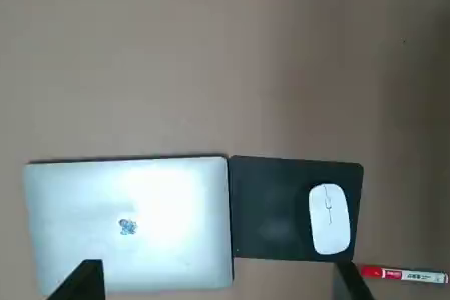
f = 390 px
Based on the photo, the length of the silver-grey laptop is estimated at 305mm.
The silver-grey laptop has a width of 210mm.
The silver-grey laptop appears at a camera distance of 590mm.
